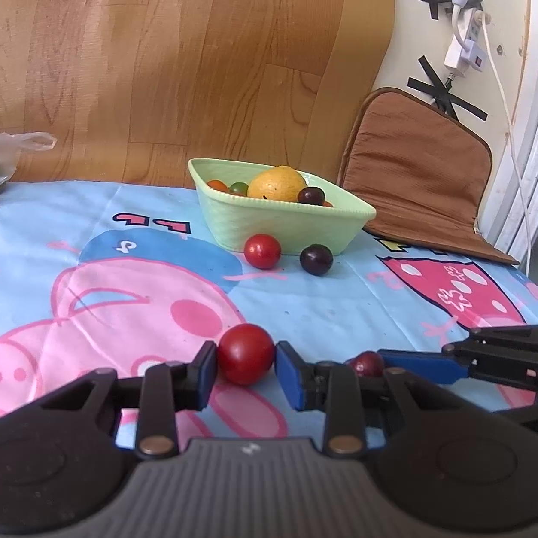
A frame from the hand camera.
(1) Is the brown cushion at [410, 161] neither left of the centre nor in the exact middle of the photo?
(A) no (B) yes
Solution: B
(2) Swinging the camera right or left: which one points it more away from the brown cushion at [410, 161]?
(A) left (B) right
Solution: A
